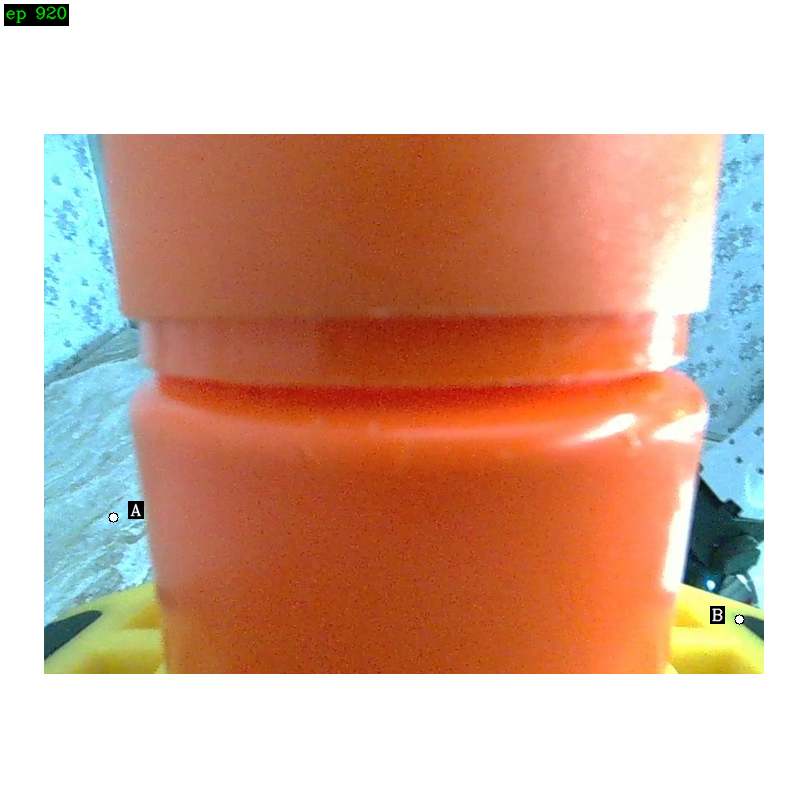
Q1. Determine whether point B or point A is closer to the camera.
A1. point B

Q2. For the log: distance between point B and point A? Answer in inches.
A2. 19.7 inches

